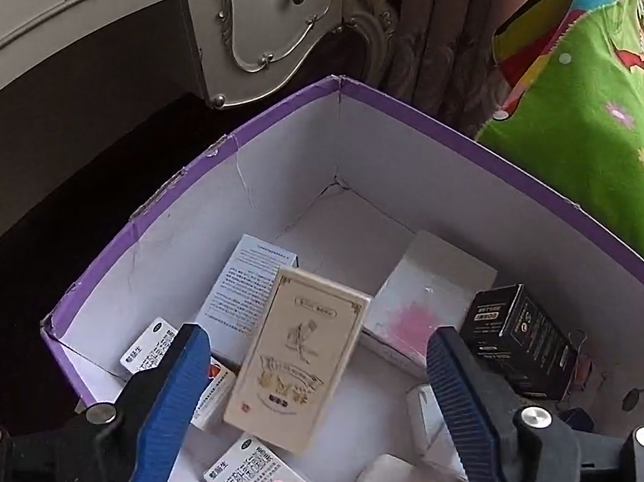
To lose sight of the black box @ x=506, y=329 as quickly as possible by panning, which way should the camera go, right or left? Left
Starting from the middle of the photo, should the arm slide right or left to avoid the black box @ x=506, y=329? Left
